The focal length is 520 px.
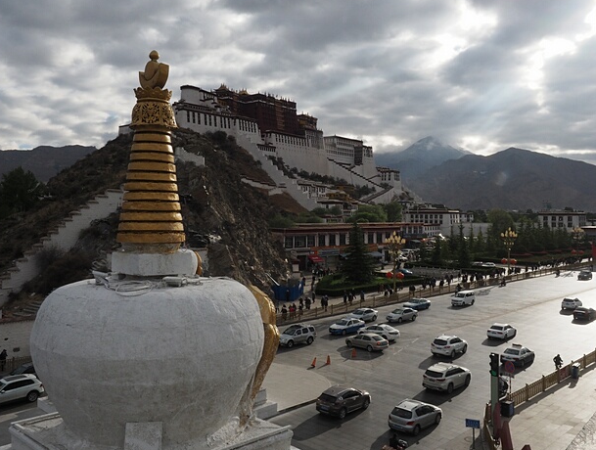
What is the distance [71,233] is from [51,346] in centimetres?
3352

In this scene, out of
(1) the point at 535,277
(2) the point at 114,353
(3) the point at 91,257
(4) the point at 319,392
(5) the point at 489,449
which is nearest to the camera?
(2) the point at 114,353

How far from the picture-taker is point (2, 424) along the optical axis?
664 inches

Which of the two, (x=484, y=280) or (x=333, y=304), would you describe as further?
(x=484, y=280)

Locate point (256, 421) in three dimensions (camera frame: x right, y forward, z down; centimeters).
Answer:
(-82, 1043, 385)

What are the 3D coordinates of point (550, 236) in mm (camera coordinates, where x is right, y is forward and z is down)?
(36914, 78200, 1593)

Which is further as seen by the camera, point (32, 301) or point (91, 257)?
point (91, 257)

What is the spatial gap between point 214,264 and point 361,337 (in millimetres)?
15330

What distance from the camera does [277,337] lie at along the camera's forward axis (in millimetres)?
10252

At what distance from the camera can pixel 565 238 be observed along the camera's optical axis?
80.2 metres

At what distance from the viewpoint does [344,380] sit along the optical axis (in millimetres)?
21680

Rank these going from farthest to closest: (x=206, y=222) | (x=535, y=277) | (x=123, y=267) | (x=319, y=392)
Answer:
(x=535, y=277)
(x=206, y=222)
(x=319, y=392)
(x=123, y=267)

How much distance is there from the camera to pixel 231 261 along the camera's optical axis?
39.0m

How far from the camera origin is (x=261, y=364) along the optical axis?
10.1 m

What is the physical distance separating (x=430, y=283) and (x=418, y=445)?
34730 millimetres

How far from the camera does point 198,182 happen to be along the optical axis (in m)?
47.9

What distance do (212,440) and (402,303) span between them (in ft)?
106

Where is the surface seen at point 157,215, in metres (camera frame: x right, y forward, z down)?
(-2.64, 9.69, -0.17)

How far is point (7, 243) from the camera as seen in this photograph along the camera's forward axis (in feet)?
135

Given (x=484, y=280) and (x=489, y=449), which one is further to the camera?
(x=484, y=280)

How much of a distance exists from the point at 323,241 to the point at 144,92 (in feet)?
171

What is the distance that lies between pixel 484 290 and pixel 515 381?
1029 inches

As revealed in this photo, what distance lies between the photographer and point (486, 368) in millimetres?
23458
